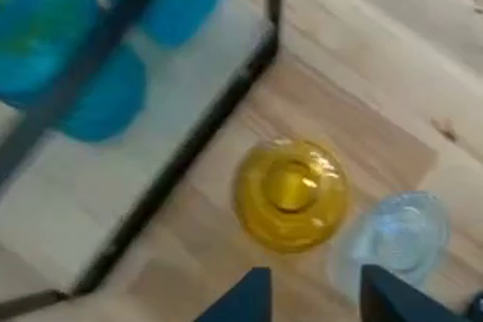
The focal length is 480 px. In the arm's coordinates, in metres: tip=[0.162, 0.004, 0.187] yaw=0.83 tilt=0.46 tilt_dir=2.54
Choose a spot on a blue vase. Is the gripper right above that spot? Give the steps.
Blue vase: pixel (18, 5)
Going straight down, the gripper lands at: (310, 263)
Error right in the image ≈ -0.112 m
Error up in the image ≈ 0.101 m
Image right, in the arm's axes = (cos(yaw), sin(yaw)) = (cos(0.83), sin(0.83)) = (0.675, 0.738)
Image up, in the arm's axes = (-sin(yaw), cos(yaw)) = (-0.738, 0.675)
Move = error right * image right + error up * image up = -0.112 * (0.675, 0.738) + 0.101 * (-0.738, 0.675) = (-0.150, -0.014) m
Goal = tip + move = (0.162, 0.004) + (-0.150, -0.014) = (0.012, -0.010) m
Distance to move = sqrt((-0.150)^2 + (-0.014)^2) = 0.151 m
Lined up (within 0.02 m)? 0.151 >= 0.02, so no
